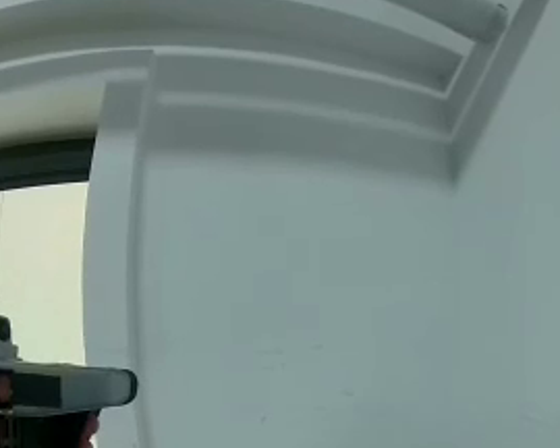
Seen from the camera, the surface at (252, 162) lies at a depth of 0.874m.
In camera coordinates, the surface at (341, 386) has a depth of 0.731m.
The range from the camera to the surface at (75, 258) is 1.005m.
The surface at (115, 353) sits 0.658m from the camera.
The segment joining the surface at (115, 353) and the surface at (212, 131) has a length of 0.598m.
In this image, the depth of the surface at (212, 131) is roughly 0.884m.
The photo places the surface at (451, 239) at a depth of 0.911m.
